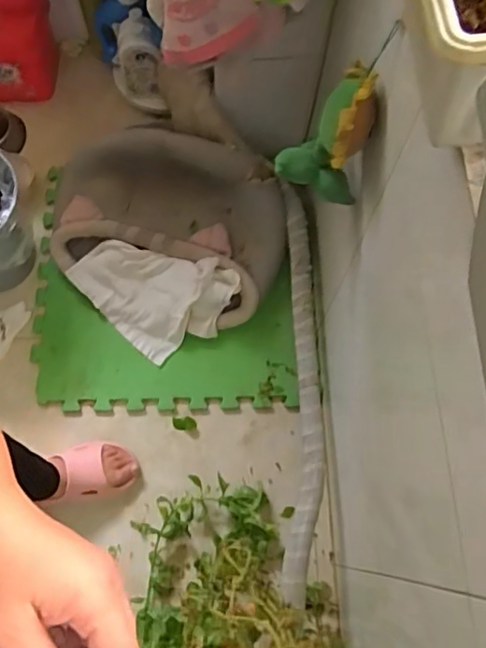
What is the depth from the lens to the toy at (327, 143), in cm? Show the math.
Edge pixels: (358, 61), (323, 199)
Actual size across the view ~ 19.7 cm
Size in pixels = sqrt((358 - 323)**2 + (199 - 61)**2) = 142 px
Focal length ~ 570 px
Depth = focal length * actual size / size in pixels = 570 * 19.7 / 142 = 79.1 cm
